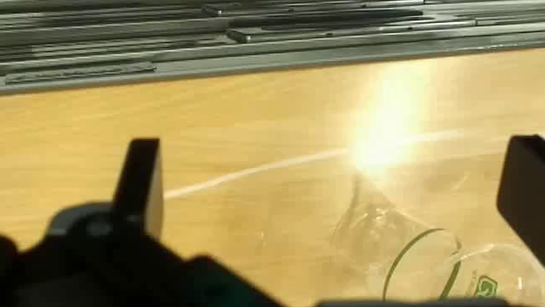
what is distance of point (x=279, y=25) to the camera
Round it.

46 centimetres

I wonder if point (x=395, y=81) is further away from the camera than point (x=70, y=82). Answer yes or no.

Yes

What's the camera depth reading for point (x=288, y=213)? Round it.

41 centimetres

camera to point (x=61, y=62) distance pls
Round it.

39 centimetres

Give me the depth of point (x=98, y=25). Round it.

41 centimetres

